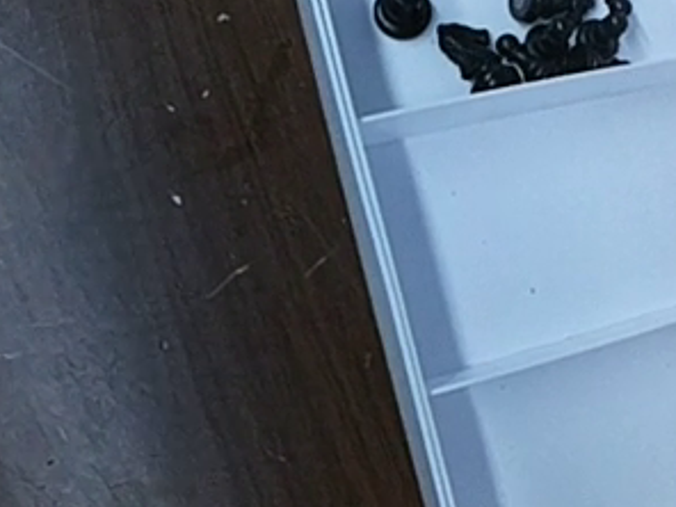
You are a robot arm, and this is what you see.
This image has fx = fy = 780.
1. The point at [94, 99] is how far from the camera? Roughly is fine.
About 25 centimeters from the camera.
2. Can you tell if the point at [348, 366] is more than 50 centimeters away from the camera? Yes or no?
no
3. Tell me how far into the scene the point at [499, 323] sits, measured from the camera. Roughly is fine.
Estimated at 25 centimeters.
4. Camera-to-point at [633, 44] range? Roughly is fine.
That's 26 centimeters.
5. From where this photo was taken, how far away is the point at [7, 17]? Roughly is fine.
25 centimeters.
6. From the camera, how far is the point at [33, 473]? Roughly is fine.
Somewhere near 24 centimeters.
